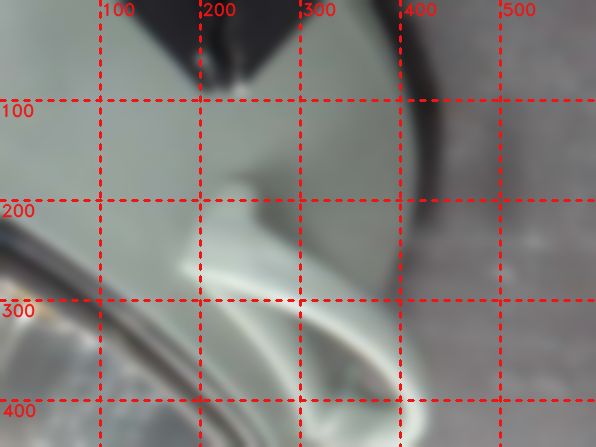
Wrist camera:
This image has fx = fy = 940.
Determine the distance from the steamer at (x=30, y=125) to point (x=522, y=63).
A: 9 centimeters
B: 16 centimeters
B
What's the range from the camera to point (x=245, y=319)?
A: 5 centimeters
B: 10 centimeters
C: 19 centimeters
C
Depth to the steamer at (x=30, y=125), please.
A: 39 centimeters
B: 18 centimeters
B
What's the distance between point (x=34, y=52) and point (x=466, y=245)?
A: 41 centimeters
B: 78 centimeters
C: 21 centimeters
C
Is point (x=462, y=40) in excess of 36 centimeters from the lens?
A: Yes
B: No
B
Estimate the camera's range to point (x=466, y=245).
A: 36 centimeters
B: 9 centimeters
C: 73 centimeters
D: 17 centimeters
A
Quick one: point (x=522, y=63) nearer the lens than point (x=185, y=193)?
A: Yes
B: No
B
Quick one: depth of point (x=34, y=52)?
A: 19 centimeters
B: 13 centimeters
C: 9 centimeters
A
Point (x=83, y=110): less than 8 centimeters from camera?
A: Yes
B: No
B
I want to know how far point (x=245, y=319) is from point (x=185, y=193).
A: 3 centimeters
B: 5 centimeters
A
